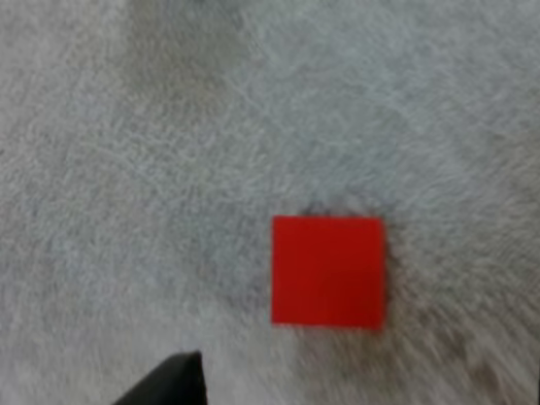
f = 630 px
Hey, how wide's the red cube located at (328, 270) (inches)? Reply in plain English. For the red cube located at (328, 270), the width is 1.6 in.
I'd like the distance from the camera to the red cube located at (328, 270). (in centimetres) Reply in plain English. The z-distance from the camera to the red cube located at (328, 270) is 22.6 cm.
